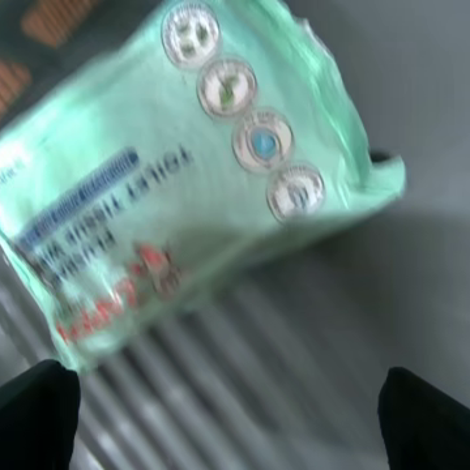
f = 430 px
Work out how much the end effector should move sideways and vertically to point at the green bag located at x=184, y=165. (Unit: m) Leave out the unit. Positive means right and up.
(-0.009, +0.041)
